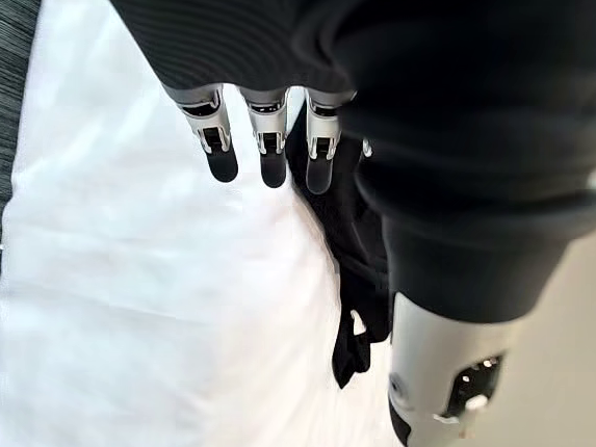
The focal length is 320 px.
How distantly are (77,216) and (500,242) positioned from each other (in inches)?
11.50

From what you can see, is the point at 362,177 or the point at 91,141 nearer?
the point at 362,177

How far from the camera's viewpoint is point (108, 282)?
0.255 meters

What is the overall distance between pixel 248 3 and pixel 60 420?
318 mm

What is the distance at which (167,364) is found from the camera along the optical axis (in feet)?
0.807

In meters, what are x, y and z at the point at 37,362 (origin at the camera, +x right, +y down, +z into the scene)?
(-0.202, 0.109, 0.260)

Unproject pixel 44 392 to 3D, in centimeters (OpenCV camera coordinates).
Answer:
(-19.6, 13.1, 25.6)

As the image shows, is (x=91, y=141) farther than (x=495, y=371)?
Yes

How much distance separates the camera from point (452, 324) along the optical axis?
65 millimetres

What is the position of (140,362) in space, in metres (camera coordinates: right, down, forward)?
(-0.117, 0.104, 0.246)

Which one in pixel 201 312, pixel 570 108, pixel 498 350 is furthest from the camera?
pixel 201 312

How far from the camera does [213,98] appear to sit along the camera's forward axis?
12.9 cm

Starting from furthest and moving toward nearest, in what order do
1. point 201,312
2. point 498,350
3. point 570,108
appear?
point 201,312, point 498,350, point 570,108

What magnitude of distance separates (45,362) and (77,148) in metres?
0.168

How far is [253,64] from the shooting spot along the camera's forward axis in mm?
79

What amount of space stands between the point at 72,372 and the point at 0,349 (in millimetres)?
72

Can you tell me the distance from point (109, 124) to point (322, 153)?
7.50 inches

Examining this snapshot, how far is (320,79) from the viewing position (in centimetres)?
8.7

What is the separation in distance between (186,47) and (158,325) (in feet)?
0.724

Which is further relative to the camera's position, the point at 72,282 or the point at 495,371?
the point at 72,282

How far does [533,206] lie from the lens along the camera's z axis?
0.051 meters

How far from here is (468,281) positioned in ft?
0.196

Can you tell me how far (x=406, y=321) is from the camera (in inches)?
2.88
